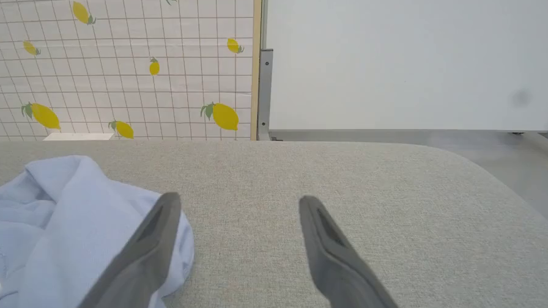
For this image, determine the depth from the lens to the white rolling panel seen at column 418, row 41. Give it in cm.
roughly 109.7 centimeters
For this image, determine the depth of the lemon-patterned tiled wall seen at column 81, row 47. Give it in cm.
roughly 81.1 centimeters
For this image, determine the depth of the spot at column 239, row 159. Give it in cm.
roughly 41.2 centimeters
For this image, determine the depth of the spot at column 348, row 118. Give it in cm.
roughly 121.5 centimeters
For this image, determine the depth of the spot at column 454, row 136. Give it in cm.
roughly 138.5 centimeters
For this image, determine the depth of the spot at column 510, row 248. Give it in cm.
roughly 31.0 centimeters
